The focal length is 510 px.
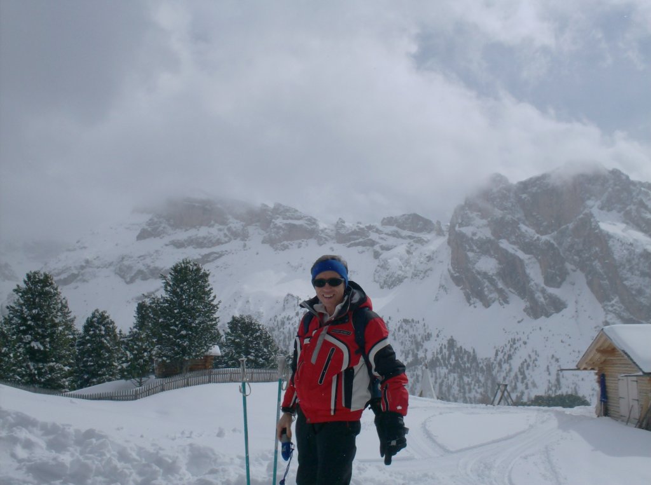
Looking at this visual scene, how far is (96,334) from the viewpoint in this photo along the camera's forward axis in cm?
3956

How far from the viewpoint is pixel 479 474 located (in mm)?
8648

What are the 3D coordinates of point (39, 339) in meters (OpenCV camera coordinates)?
(-17.03, 5.78, 30.39)

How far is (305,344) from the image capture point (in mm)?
4188

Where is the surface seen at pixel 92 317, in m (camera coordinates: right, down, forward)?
(-18.25, 5.88, 40.03)

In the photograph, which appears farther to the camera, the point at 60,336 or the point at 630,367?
the point at 60,336

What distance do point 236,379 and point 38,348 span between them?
39.5ft

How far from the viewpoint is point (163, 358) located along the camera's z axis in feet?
115

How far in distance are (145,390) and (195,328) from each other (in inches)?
468

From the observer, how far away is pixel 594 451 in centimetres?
1152

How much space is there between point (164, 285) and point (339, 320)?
34407mm

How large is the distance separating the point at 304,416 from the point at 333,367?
21.8 inches

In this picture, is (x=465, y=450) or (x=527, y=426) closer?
(x=465, y=450)

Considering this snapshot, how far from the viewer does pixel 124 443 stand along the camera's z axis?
665cm

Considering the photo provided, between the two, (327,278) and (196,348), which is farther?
(196,348)

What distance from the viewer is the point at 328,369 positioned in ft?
12.8

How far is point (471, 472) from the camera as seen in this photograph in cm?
877

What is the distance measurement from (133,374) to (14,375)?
33.5ft

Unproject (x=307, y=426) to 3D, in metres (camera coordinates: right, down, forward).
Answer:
(-0.14, 1.46, 4.05)

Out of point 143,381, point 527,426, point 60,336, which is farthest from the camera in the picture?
point 143,381

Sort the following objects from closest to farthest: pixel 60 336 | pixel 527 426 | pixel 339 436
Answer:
pixel 339 436 < pixel 527 426 < pixel 60 336

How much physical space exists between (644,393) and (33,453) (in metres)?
18.3

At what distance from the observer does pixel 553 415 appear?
20.3m
